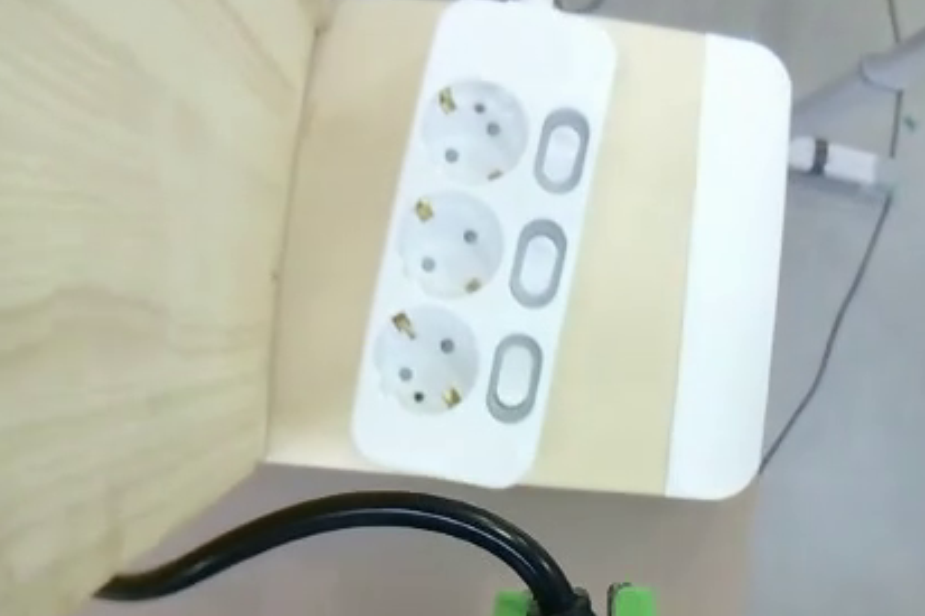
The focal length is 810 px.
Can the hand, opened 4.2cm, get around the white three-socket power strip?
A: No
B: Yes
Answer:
A
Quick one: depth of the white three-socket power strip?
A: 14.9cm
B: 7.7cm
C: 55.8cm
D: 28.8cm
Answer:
D
